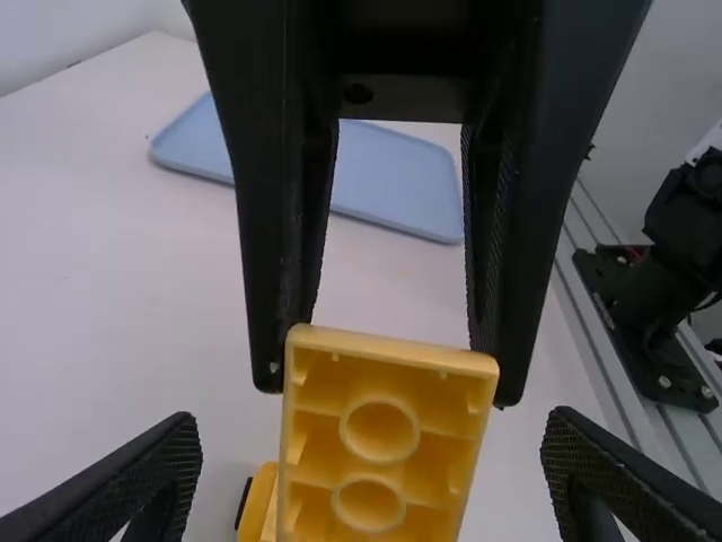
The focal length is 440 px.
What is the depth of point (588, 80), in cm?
6.1
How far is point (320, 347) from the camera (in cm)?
6.8
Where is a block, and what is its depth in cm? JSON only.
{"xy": [380, 434], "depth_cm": 7.2}
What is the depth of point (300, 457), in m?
0.075
